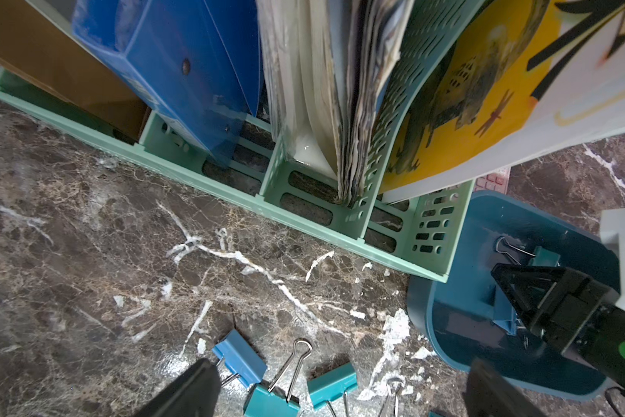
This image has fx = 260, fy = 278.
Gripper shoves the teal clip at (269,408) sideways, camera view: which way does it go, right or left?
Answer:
left
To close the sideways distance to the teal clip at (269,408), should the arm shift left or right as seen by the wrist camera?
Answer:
left
